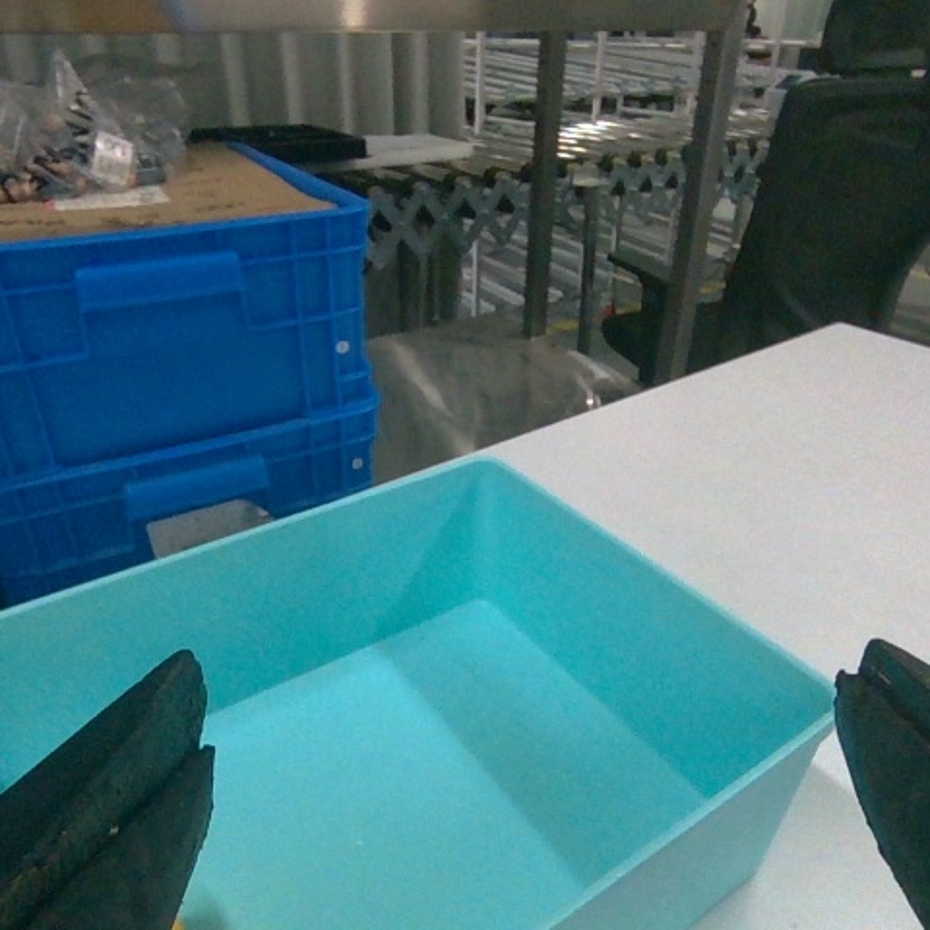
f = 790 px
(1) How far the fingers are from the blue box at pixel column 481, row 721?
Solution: 0.327m
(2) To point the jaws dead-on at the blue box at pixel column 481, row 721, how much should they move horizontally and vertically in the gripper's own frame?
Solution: 0.001m to the right and 0.246m down
